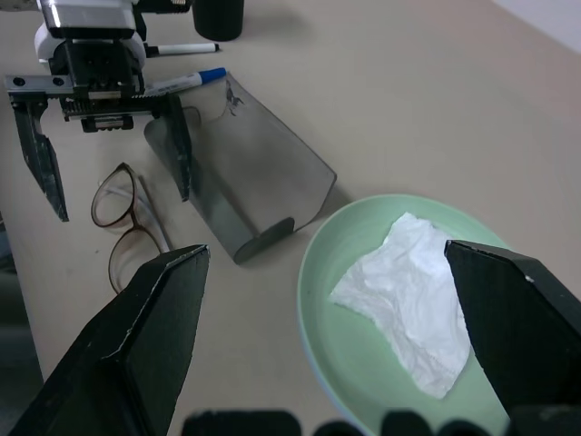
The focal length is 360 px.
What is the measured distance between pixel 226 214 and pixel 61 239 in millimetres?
125

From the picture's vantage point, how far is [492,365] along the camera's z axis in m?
0.08

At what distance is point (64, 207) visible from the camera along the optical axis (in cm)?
22.3

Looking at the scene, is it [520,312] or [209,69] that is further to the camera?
[209,69]

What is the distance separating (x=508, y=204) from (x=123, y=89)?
35.9cm

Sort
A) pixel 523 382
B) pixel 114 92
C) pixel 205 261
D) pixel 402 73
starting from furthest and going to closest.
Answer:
pixel 402 73 > pixel 114 92 > pixel 205 261 > pixel 523 382

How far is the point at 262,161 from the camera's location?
0.33 metres

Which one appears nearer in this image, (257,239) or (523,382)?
(523,382)

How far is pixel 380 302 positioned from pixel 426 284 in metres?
0.04

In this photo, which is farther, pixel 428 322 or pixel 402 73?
pixel 402 73

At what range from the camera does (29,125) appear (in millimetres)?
210

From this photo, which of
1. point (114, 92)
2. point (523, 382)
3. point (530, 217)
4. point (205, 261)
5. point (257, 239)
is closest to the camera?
point (523, 382)

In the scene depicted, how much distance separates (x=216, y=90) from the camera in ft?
1.23

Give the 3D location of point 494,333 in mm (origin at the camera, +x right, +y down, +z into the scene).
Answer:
(47, 26, 79)

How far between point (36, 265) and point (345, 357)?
0.750 feet

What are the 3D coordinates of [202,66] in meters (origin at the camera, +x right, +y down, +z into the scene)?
(-0.093, -0.169, 0.396)

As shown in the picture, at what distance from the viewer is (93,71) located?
21.3 centimetres

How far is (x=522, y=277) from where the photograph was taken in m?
0.07

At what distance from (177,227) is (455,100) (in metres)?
0.37

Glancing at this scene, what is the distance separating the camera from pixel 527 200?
0.36 metres

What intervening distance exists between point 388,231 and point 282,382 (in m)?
0.15

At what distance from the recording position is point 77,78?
209 mm

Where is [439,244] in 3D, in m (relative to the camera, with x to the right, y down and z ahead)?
(0.129, 0.023, 0.298)
